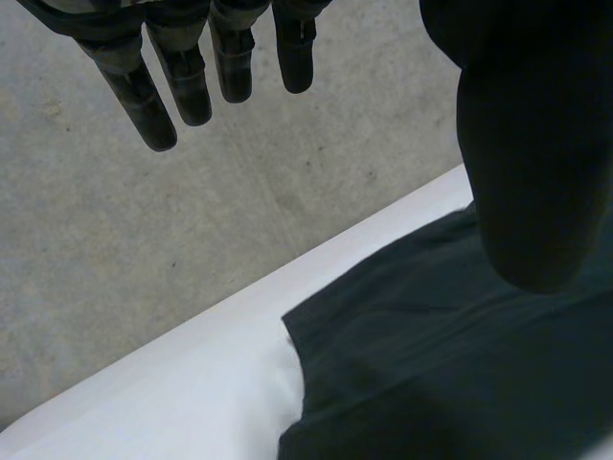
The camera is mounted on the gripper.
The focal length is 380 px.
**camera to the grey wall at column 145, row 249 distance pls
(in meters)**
The camera is 0.645 meters from the grey wall at column 145, row 249.

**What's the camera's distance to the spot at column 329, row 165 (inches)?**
Roughly 29.2 inches from the viewpoint.

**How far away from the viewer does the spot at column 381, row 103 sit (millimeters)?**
That's 770 millimeters.

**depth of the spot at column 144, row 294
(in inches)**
Depth: 25.5 inches.

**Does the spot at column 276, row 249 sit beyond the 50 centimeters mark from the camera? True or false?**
true

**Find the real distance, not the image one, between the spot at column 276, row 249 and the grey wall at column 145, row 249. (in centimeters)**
Best guess: 23.2 centimeters.

